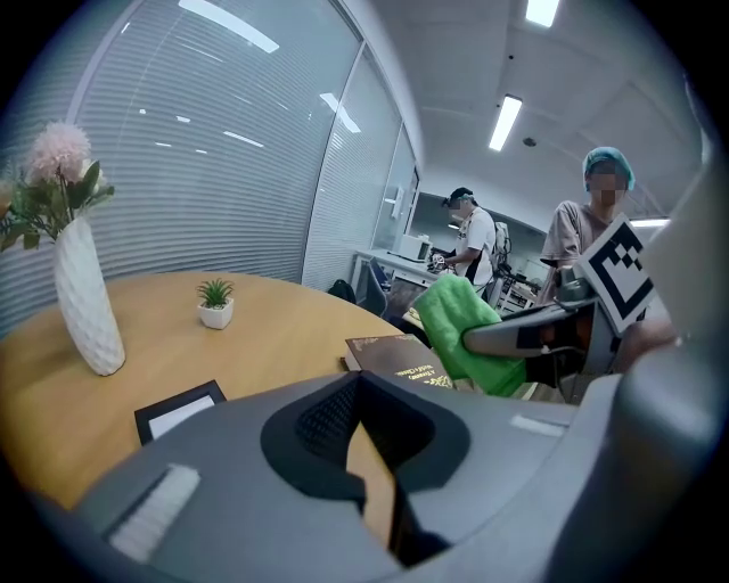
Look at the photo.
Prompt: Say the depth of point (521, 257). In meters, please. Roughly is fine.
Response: 3.0m.

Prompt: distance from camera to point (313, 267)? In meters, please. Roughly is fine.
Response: 1.2m.

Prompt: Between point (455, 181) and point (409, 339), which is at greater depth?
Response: Point (455, 181).

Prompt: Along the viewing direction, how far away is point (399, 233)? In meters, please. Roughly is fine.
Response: 3.2m.

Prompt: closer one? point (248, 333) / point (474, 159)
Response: Point (248, 333).

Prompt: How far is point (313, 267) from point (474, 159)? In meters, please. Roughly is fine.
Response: 4.0m.

